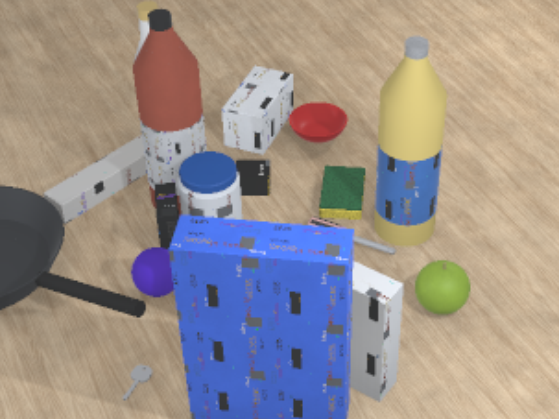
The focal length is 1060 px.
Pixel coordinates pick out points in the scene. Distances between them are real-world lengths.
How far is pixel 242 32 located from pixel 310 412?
912mm

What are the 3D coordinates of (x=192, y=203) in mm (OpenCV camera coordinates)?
(-119, -7, 1472)

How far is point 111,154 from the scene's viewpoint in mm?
1631

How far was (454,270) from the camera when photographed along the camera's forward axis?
1.379m

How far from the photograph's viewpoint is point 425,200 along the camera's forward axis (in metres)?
1.462

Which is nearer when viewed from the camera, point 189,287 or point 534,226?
point 189,287

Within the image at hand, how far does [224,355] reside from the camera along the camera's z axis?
47.02 inches

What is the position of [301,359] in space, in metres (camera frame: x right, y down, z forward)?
(0.025, 0.166, 1.179)

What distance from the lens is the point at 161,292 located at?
1.421 metres

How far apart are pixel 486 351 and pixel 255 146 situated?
20.51 inches

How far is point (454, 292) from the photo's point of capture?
136.6cm

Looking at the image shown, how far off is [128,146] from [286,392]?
0.573 m

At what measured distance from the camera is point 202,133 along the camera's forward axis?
1.511 m

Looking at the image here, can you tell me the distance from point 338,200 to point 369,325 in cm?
36.1

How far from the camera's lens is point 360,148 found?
1686 mm
